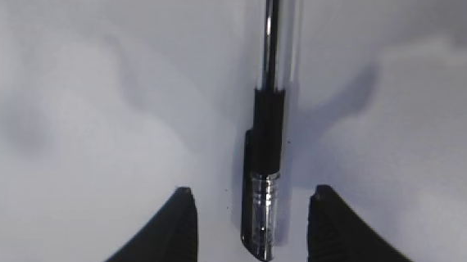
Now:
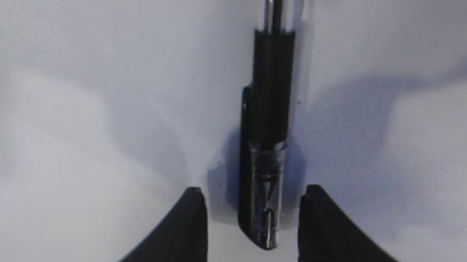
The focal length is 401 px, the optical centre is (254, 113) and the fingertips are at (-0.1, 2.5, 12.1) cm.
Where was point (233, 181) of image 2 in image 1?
[237, 205]
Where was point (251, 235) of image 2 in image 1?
[251, 249]
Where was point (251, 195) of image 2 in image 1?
[252, 216]
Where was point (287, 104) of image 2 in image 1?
[279, 142]
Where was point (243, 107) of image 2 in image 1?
[246, 145]
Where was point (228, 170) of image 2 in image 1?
[233, 197]
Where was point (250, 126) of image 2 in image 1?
[251, 160]
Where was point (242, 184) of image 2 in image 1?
[244, 208]
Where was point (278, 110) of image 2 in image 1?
[272, 147]
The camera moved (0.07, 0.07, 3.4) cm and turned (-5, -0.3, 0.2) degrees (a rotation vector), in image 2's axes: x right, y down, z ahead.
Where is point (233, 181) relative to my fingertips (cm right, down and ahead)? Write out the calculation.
Same point in image 1: (237, 205)
Lens distortion: small
Without the rotation = (237, 205) rotated by (5, 0.3, -0.2) degrees = (240, 169)
Parallax in y = 169 - 181 = -12 px
Pixels from centre = 169 - 113 = 56 px
Depth = (focal length * move down - pixels from centre * move ahead) / parallax = (401 * 0.07 - 56 * 3.4) / (-12) = (28.07 - 190.4) / (-12) = -162.33 / (-12) = 13.5 cm
Right of the camera = (x - centre x) * depth / focal length = (233 - 254) * 13.5 / 401 = -0.7 cm
Down from the camera = (y - centre y) * depth / focal length = (181 - 113) * 13.5 / 401 = 2.3 cm
Offset = (right, down, depth) - fingertips = (-0.7, 2.3, 13.5) - (-0.1, 2.5, 12.1) = (-0.6, -0.2, 1.4) cm
Between the fingers? maybe
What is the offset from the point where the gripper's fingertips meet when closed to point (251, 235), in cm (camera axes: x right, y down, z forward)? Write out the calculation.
Same point in image 1: (251, 249)
Lens distortion: small
Without the rotation = (251, 249) rotated by (5, 0.3, -0.2) degrees = (254, 211)
Parallax in y = 211 - 235 = -24 px
Pixels from centre = 211 - 113 = 98 px
Depth = (focal length * move down - pixels from centre * move ahead) / parallax = (401 * 0.07 - 98 * 3.4) / (-24) = (28.07 - 333.2) / (-24) = -305.13 / (-24) = 12.7 cm
Right of the camera = (x - centre x) * depth / focal length = (251 - 254) * 12.7 / 401 = -0.1 cm
Down from the camera = (y - centre y) * depth / focal length = (235 - 113) * 12.7 / 401 = 3.9 cm
Offset = (right, down, depth) - fingertips = (-0.1, 3.9, 12.7) - (-0.1, 2.5, 12.1) = (0.0, 1.4, 0.6) cm
Between the fingers? maybe
